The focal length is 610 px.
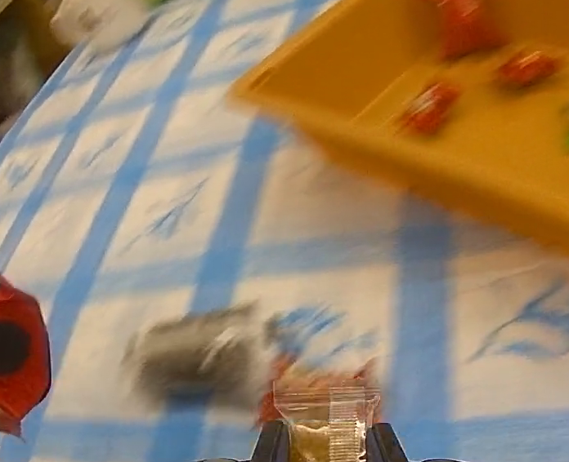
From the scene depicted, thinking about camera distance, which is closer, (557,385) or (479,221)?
(557,385)

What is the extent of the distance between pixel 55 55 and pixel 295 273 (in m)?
1.229

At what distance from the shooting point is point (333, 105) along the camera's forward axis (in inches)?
15.60

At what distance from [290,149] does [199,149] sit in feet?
0.280

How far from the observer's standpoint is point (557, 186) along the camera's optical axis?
0.991 ft

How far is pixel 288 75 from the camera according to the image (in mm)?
374

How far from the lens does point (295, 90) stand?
0.379 metres

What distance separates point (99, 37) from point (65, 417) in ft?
1.671

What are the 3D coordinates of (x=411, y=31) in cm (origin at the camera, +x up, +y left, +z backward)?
(14.6, -8.9, -42.0)

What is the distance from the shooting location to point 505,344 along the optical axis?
254 mm

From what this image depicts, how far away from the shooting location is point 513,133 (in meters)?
0.343

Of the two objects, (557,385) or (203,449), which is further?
(203,449)

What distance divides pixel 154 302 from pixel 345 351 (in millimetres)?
135

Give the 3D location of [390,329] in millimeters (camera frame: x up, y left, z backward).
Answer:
(-46, -50, -285)

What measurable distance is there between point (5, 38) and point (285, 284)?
4.152ft

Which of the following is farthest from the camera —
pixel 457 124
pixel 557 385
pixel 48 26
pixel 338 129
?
pixel 48 26

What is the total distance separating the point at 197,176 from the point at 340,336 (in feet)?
0.637

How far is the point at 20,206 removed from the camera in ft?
1.757

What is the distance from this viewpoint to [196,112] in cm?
50.5

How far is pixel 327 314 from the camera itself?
0.307 m

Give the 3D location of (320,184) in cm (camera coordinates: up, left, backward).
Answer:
(2.9, -2.2, -37.7)

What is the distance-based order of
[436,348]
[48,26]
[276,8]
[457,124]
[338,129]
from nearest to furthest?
[436,348]
[338,129]
[457,124]
[276,8]
[48,26]
